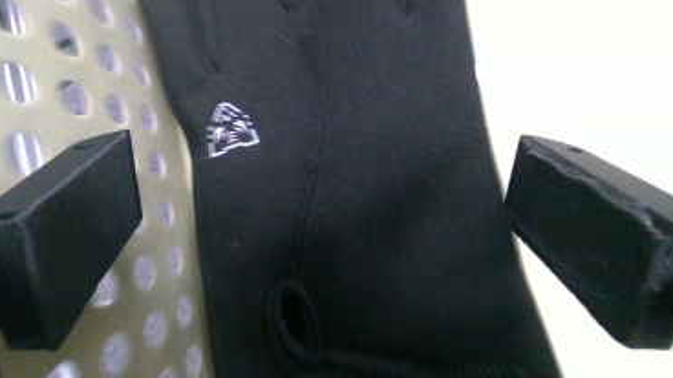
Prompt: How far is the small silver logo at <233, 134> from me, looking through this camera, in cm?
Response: About 10 centimeters

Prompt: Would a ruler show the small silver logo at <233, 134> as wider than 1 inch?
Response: No

